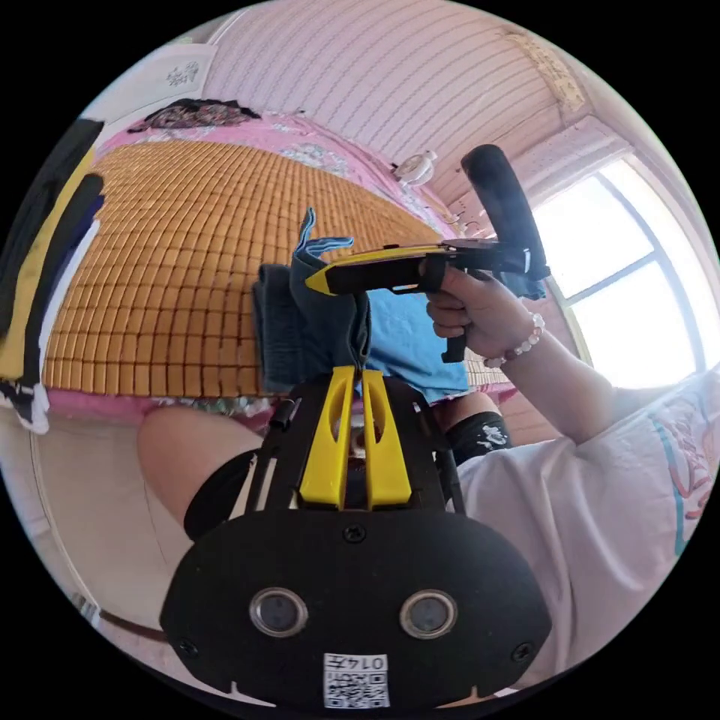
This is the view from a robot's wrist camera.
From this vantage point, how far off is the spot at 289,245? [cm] The camera is 39.2 cm from the spot at 289,245.
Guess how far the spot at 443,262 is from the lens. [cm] About 14.6 cm from the camera.
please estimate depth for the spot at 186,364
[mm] Estimated at 228 mm.
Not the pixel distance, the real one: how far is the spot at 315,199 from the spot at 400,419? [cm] Looks like 70.8 cm.
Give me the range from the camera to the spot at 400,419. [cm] 8.8 cm from the camera.
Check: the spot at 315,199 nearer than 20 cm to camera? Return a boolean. false
